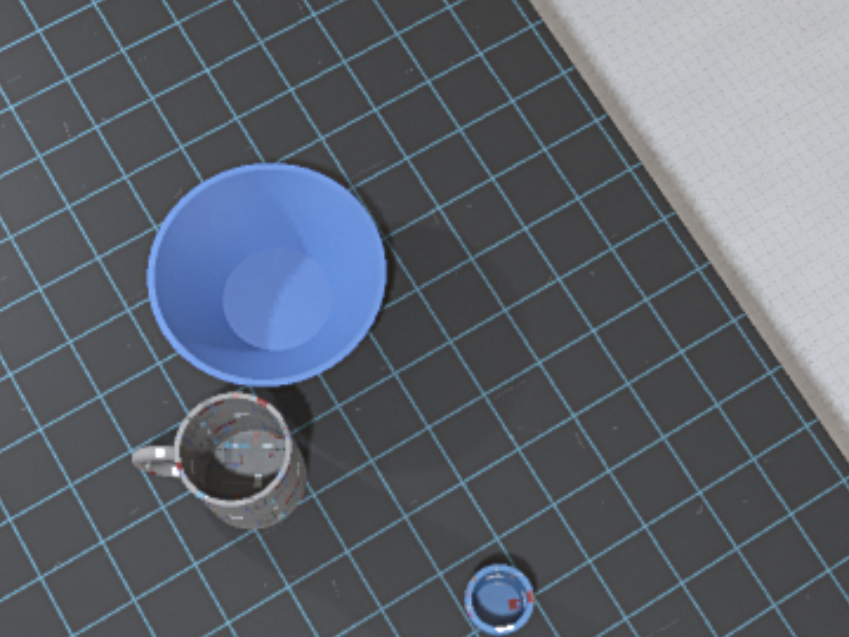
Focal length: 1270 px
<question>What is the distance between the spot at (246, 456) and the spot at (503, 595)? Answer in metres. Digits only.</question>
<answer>0.211</answer>
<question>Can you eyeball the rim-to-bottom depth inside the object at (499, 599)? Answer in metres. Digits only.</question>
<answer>0.037</answer>
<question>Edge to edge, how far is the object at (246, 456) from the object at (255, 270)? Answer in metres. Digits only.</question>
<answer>0.015</answer>
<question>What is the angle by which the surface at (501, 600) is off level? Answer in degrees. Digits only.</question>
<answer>1</answer>
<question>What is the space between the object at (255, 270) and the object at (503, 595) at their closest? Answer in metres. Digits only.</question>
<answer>0.174</answer>
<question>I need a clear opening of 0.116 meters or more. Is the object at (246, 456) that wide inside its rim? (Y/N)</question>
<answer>N</answer>
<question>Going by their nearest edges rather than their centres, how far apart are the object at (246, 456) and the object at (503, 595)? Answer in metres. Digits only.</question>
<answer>0.137</answer>
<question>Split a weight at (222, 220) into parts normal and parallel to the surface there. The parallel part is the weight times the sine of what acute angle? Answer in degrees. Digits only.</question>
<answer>55</answer>
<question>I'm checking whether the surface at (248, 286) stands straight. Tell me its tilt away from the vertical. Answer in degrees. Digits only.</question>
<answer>90</answer>
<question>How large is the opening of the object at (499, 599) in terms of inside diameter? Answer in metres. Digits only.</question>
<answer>0.038</answer>
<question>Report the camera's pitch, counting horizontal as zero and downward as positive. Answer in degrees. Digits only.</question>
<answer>71</answer>
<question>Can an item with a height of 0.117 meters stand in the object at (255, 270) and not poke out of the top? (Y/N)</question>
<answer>N</answer>
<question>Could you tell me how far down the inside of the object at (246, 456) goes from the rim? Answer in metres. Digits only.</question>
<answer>0.092</answer>
